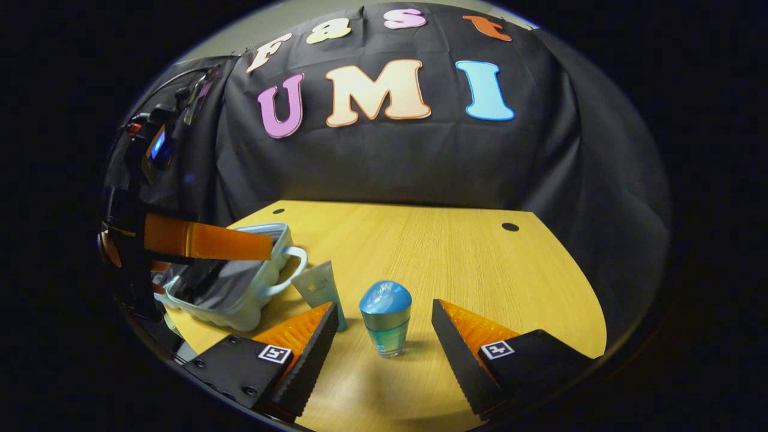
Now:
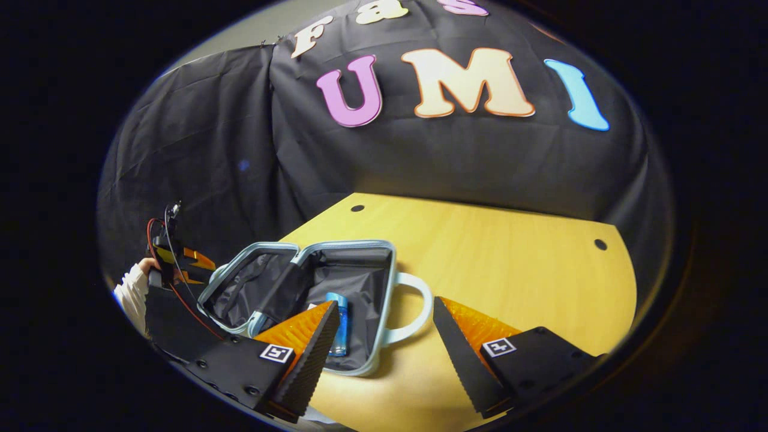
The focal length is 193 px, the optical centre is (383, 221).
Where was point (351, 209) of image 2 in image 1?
[273, 212]
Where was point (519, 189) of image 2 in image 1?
[418, 184]
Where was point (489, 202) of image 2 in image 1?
[392, 199]
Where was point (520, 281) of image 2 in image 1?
[406, 257]
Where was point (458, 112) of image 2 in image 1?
[362, 120]
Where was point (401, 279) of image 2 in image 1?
[289, 251]
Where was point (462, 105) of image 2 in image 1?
[365, 113]
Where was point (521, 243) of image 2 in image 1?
[414, 228]
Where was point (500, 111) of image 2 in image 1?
[397, 116]
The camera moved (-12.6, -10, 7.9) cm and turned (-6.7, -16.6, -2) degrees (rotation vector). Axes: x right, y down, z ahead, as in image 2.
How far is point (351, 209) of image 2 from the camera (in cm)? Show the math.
Match in image 1: (273, 212)
Lens distortion: too large to triangulate
Depth ≈ 78.8 cm
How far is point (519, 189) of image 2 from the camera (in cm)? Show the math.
Match in image 1: (418, 184)
Lens distortion: too large to triangulate
Depth ≈ 51.8 cm
